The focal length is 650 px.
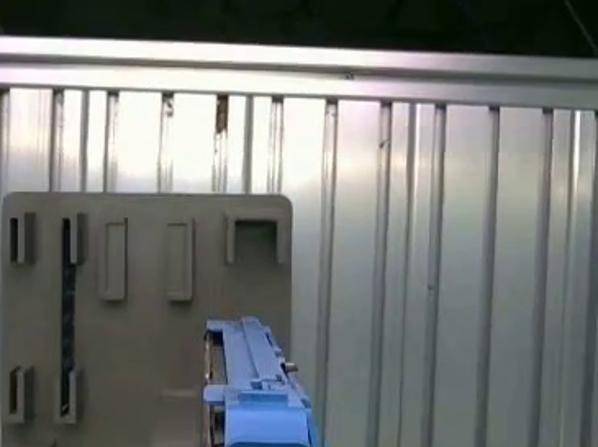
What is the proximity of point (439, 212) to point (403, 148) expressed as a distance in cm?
5.5

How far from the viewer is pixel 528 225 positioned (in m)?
0.50

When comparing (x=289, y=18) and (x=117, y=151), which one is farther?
(x=289, y=18)

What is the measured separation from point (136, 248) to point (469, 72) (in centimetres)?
27.3

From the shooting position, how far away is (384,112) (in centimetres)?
49.5

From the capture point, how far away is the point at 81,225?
43.9cm

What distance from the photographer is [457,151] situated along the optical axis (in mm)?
497

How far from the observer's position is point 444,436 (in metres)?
0.49

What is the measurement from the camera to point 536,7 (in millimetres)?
1389

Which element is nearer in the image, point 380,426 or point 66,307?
point 66,307

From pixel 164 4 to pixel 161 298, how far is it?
993 mm

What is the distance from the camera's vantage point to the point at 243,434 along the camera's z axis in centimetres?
12.8

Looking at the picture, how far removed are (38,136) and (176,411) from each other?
0.731ft

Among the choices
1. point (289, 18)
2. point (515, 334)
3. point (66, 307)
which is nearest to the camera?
point (66, 307)

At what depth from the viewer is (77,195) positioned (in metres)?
0.45

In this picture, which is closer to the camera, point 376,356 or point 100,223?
point 100,223

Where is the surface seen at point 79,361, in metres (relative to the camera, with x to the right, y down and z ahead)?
(-0.157, 0.098, 0.448)

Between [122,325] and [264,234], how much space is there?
0.395 ft

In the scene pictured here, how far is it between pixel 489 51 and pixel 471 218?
980 mm

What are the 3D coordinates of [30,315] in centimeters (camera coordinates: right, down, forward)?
(-19.2, 6.6, 44.4)

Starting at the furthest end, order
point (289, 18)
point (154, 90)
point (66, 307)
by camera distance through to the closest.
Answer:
point (289, 18)
point (154, 90)
point (66, 307)

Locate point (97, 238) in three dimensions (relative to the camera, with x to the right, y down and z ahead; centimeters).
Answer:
(-14.3, 1.0, 44.8)

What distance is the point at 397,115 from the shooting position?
490mm
